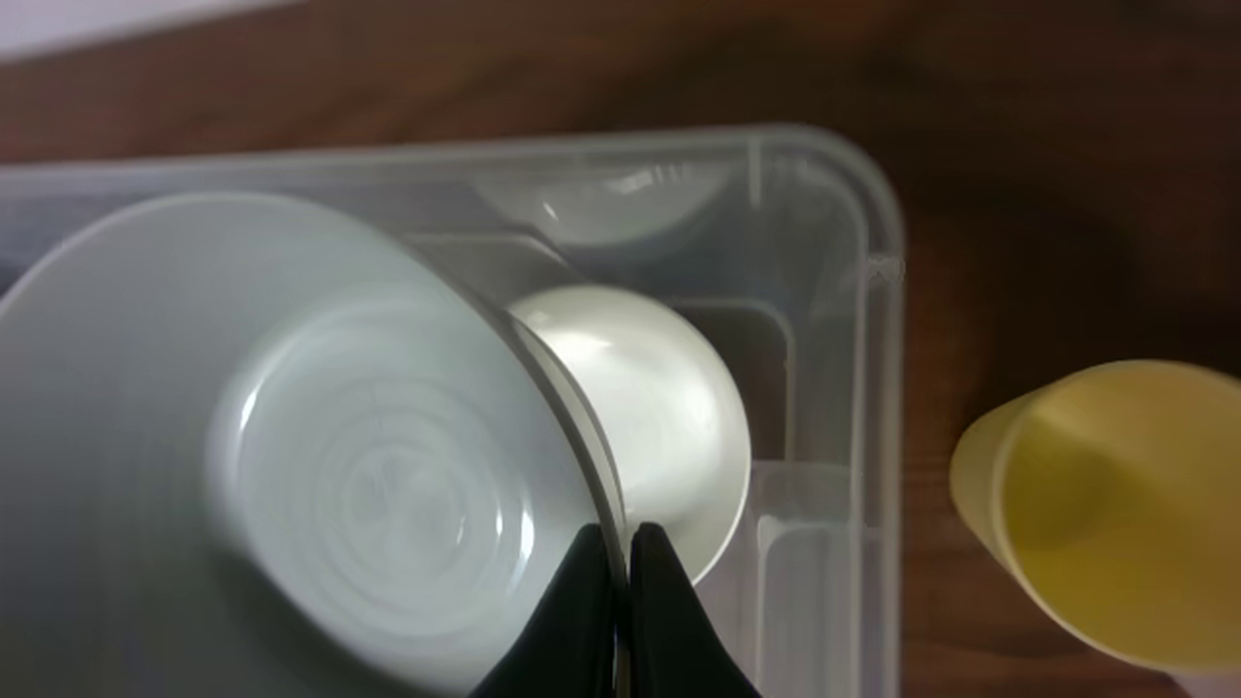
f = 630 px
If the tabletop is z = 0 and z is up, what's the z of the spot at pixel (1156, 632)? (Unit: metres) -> 0.077
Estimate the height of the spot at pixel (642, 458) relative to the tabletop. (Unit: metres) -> 0.051
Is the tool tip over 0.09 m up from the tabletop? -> yes
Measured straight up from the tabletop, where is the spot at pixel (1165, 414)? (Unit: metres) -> 0.068
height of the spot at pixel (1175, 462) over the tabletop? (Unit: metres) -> 0.058
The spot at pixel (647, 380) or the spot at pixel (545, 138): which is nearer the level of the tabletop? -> spot at pixel (545, 138)
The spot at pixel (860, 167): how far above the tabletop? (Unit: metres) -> 0.000
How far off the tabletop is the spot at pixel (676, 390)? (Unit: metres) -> 0.055
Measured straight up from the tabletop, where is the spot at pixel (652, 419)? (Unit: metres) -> 0.052
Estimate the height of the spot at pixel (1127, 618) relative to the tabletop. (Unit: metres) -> 0.071
